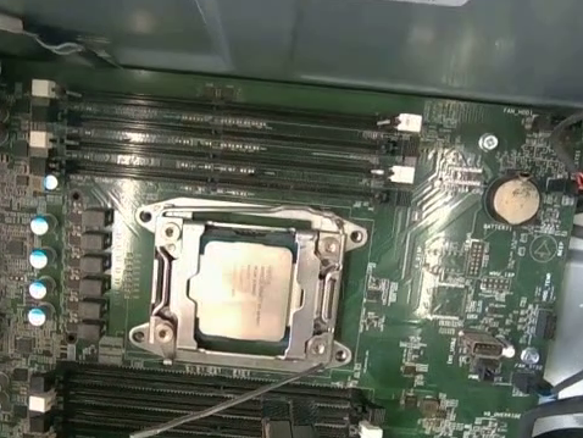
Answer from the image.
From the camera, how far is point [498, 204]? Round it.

9 inches.

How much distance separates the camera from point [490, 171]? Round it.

9 inches.

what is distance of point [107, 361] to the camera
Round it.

9 inches.

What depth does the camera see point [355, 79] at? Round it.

8 inches.

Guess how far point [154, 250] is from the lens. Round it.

8 inches.

